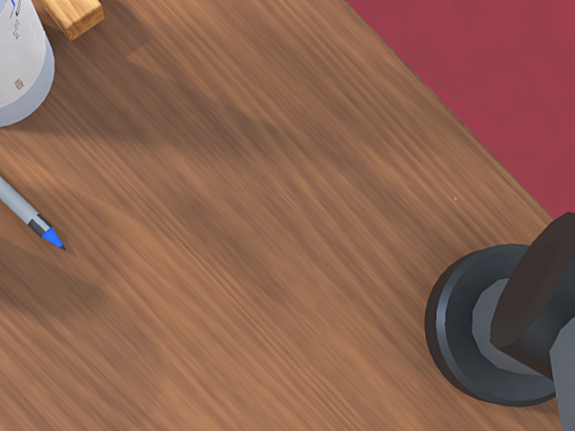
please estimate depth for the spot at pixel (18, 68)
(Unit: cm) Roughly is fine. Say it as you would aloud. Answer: Forty-nine centimetres
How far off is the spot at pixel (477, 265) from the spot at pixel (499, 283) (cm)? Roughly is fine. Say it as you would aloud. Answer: Two centimetres
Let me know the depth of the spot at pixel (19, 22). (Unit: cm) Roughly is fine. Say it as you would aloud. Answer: Forty-six centimetres
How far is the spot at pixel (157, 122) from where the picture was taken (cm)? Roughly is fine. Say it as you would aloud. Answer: Fifty-eight centimetres
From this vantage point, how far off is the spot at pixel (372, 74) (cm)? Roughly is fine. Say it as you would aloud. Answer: Sixty centimetres
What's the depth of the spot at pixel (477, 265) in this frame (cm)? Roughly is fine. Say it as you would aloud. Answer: Fifty-six centimetres
